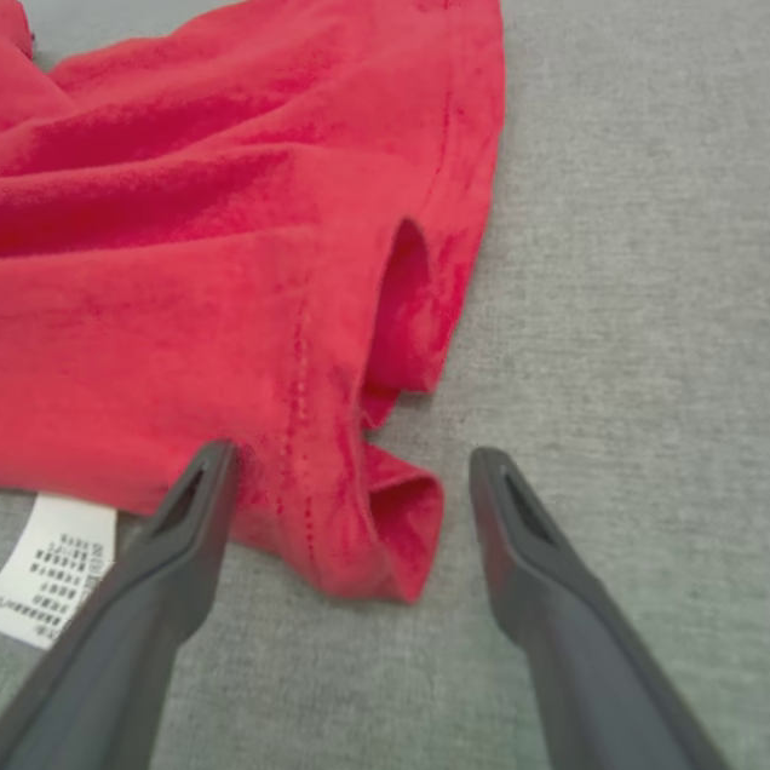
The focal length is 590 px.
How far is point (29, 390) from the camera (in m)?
0.132
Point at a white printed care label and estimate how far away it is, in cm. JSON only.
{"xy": [55, 570], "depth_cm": 11.7}
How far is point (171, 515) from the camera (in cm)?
8.8
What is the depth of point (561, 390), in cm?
11.6
